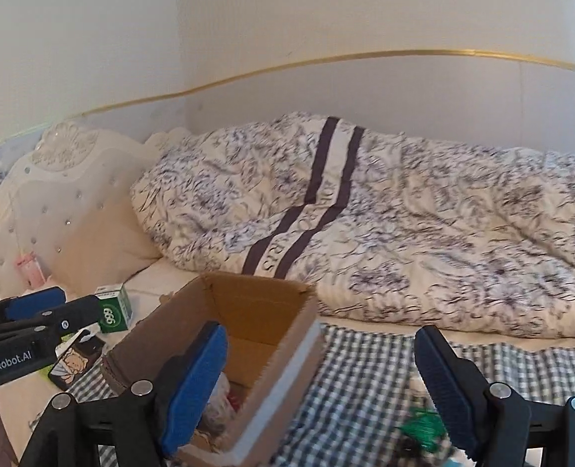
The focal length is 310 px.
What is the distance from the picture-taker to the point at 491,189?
63.3 cm

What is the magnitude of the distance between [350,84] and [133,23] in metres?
1.24

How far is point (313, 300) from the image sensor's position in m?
0.42

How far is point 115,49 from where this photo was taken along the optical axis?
1200 mm

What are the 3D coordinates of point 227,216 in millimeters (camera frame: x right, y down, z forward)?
(-174, -50, 884)

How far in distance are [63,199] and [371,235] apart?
1177mm

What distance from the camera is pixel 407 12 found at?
0.90 metres

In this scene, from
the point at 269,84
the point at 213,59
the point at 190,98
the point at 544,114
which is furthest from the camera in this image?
the point at 190,98

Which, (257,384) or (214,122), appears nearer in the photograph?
(257,384)

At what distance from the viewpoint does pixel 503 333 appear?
409mm

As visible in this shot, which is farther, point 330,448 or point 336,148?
point 336,148

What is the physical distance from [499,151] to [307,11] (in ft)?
3.26

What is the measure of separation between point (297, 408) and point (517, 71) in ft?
4.05

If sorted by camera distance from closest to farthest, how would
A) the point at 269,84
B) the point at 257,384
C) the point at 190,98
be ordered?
the point at 257,384 < the point at 269,84 < the point at 190,98

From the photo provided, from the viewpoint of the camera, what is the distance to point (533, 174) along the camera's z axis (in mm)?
563

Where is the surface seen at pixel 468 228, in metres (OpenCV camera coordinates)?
(0.423, -0.014, 0.635)

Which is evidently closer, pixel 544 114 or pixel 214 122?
pixel 544 114

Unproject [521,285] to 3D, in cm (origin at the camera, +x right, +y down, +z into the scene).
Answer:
(41.2, 9.0, 42.3)

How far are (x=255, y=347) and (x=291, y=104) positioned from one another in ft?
3.62

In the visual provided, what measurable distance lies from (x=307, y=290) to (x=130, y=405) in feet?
1.23

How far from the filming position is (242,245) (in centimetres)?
73.4

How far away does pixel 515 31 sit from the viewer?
0.70 m

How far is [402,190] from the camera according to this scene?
0.79 m
